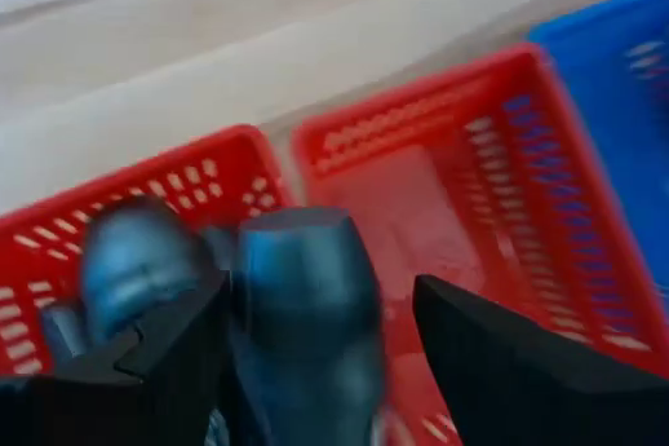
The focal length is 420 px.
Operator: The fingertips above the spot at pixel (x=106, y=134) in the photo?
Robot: No
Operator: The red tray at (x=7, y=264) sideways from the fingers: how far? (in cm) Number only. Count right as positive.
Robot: -11.2
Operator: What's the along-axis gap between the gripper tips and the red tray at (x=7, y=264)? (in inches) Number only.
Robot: 1.5
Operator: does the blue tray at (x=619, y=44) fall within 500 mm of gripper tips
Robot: Yes
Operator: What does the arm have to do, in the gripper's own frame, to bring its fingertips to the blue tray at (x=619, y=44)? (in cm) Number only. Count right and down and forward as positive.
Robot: [16.6, -6.7, 14.0]
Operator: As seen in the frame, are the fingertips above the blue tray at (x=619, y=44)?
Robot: No
